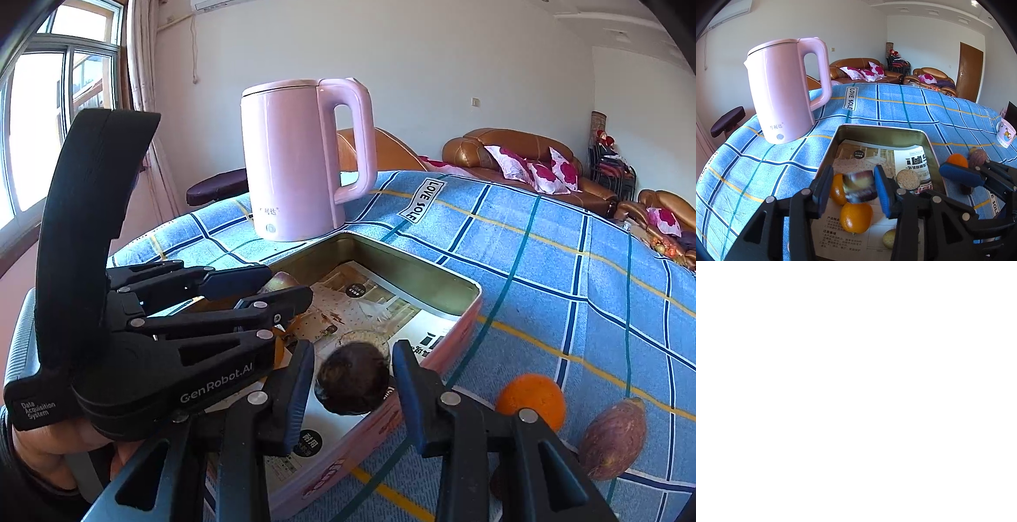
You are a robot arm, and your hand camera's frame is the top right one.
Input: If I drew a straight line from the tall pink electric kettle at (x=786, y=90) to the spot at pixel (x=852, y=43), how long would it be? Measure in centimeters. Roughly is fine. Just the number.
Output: 312
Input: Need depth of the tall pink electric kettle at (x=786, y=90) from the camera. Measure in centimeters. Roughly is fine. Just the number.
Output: 20
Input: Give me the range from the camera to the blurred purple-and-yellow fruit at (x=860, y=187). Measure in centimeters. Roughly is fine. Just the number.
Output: 10
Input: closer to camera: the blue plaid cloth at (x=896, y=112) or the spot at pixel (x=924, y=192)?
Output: spot at pixel (x=924, y=192)
